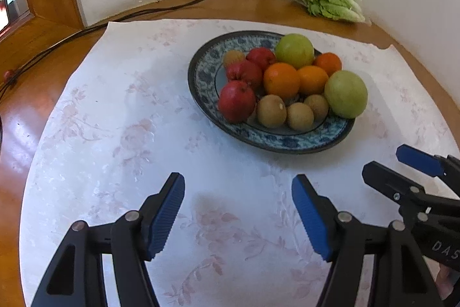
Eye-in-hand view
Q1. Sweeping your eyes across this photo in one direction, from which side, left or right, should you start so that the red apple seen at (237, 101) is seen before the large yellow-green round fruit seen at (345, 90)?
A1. left

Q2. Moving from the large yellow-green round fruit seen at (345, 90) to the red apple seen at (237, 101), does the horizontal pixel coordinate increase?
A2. no

